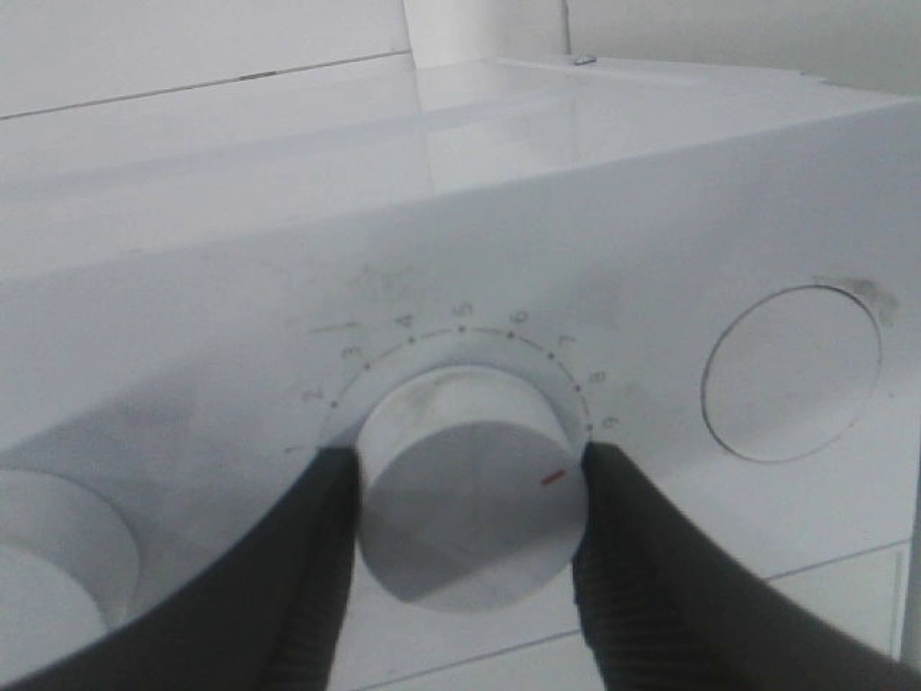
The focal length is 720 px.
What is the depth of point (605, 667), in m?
0.101
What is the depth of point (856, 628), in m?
0.178
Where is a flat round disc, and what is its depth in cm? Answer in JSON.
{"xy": [790, 370], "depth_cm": 14.1}
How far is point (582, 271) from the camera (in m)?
0.123
